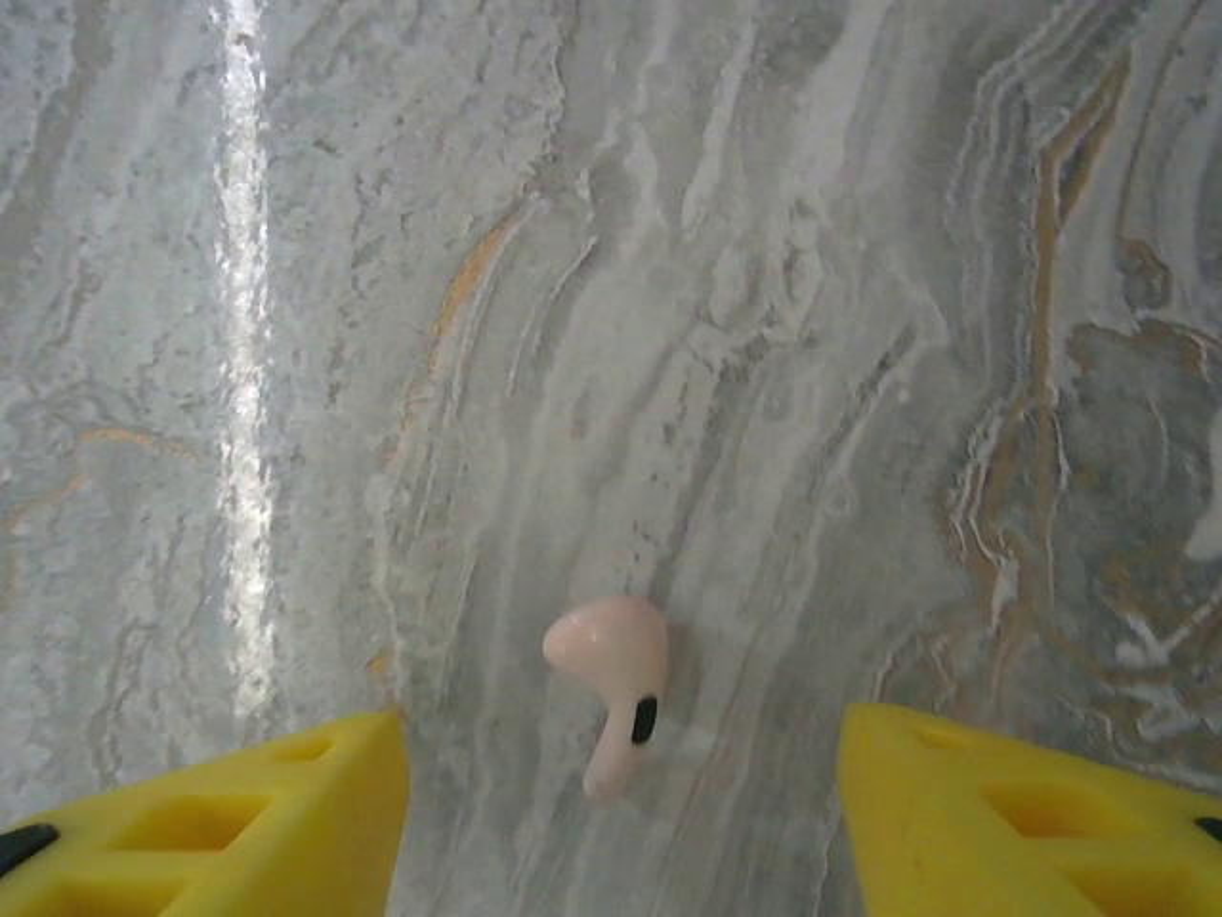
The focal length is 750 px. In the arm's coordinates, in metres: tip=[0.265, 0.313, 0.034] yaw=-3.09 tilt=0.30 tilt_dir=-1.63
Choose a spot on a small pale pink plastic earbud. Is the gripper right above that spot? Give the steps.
Small pale pink plastic earbud: at (611, 688)
Spot straight below the gripper: (620, 727)
Gap right in the picture ≈ -0.001 m
Gap up in the picture ≈ 0.005 m
Picture right, in the arm's axes = (cos(yaw), sin(yaw)) = (cos(-3.09), sin(-3.09)) = (-0.999, -0.052)
Picture up, in the arm's axes = (-sin(yaw), cos(yaw)) = (0.052, -0.999)
Move = gap right × picture right + gap up × picture up = -0.001 × (-0.999, -0.052) + 0.005 × (0.052, -0.999) = (0.001, -0.005) m
New position = tip + move = (0.265, 0.313) + (0.001, -0.005) = (0.266, 0.308) m
Length of the move = √(0.001² + (-0.005)²) = 0.005 m
Lined up (within 0.02 m)? 0.005 < 0.02, so yes
